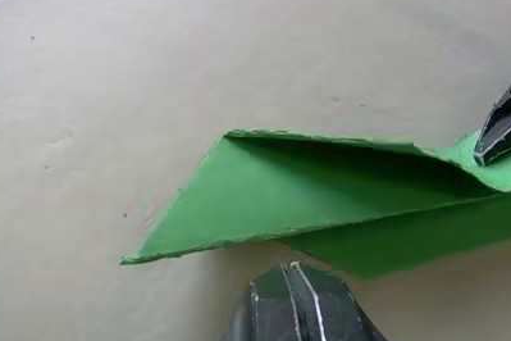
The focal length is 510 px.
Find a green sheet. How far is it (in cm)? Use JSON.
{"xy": [268, 185], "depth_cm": 12.6}
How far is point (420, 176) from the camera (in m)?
0.15
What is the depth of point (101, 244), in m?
0.14
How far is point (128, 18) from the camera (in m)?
0.20
